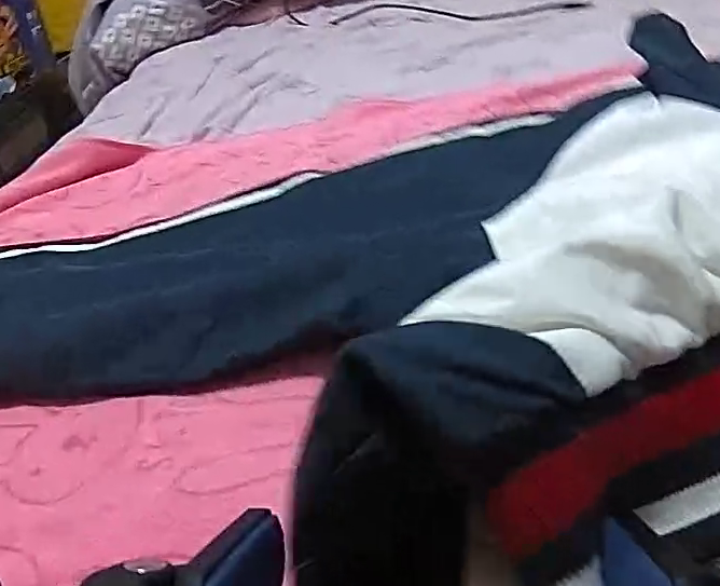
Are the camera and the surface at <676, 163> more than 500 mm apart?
No
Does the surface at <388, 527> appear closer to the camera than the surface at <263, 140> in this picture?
Yes
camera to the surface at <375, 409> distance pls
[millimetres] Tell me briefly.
Maybe 164 mm.
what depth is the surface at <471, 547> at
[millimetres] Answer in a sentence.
It's roughly 164 mm from the lens.
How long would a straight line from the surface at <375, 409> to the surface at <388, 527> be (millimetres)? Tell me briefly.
~27 mm
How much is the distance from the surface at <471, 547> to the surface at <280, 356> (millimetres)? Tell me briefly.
About 181 mm.
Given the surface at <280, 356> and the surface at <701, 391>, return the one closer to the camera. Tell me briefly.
The surface at <701, 391>, by the look of it.
